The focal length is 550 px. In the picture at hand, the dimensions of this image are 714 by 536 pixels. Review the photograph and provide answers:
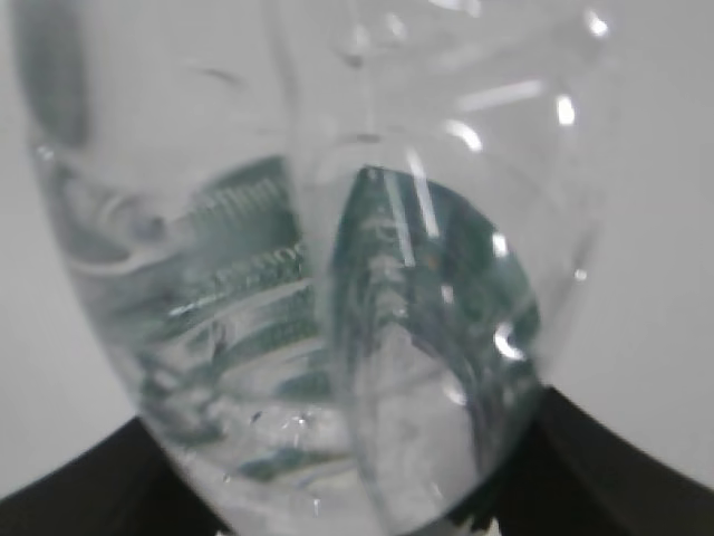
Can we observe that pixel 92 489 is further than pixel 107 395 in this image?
No

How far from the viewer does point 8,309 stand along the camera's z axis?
29.5cm

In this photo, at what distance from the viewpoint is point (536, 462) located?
84 mm

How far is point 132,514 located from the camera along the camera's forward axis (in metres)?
0.062

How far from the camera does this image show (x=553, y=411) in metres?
0.089

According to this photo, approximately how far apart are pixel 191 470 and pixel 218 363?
2.4 cm

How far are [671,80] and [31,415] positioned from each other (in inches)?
14.86

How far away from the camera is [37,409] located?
1.007 ft

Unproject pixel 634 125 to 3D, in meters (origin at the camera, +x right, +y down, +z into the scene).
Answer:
(0.138, -0.061, 0.278)

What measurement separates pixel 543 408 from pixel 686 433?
0.207m

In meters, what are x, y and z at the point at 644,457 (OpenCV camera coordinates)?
(0.040, 0.029, 0.077)

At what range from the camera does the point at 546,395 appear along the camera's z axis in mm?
93

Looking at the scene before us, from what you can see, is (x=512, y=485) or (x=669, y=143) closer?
(x=512, y=485)

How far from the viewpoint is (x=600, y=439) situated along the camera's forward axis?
8.1 cm

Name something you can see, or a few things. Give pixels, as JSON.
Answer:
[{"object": "bottle", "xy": [335, 313]}]

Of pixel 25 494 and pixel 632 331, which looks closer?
pixel 25 494

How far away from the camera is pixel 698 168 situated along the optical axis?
260 millimetres

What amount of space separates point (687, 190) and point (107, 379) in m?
0.366
